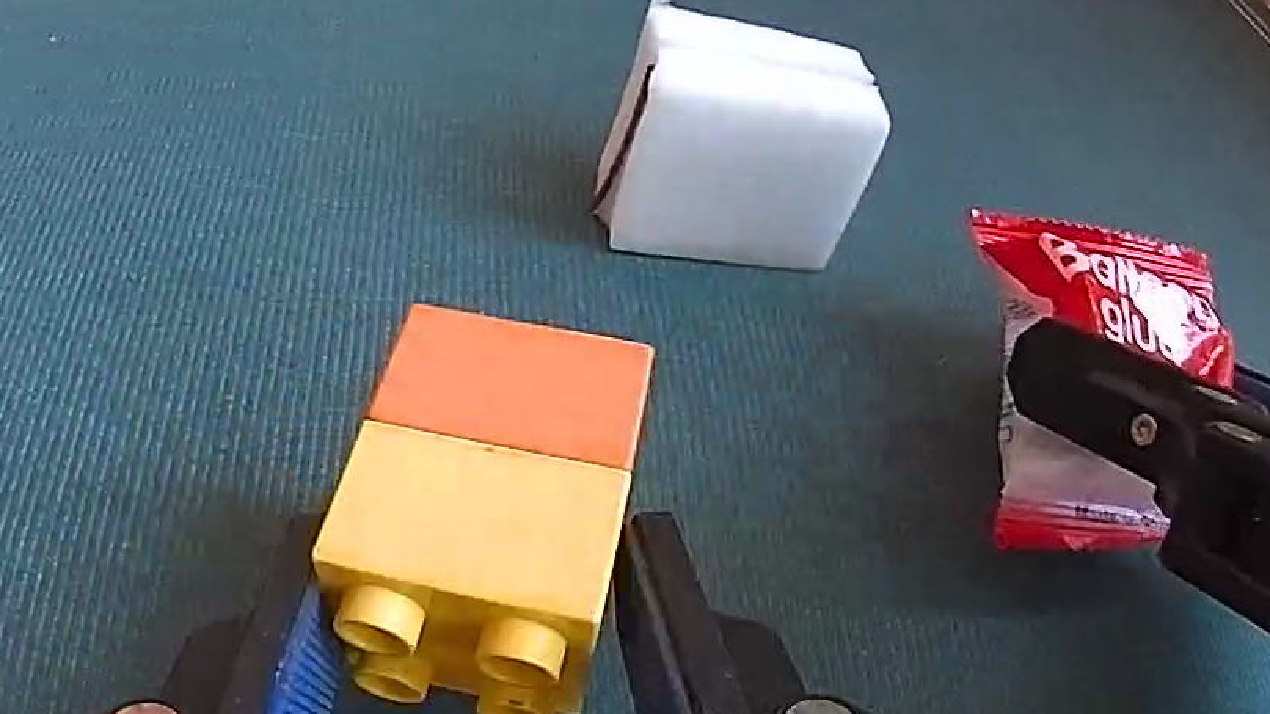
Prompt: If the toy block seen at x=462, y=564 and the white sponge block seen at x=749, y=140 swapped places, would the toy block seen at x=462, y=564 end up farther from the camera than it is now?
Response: yes

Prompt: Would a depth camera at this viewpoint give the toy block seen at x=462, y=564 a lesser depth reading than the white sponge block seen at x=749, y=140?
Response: yes

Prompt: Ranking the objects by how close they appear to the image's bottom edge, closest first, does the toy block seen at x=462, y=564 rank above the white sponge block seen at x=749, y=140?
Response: yes

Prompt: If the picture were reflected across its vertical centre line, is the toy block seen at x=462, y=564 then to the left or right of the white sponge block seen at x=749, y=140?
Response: right

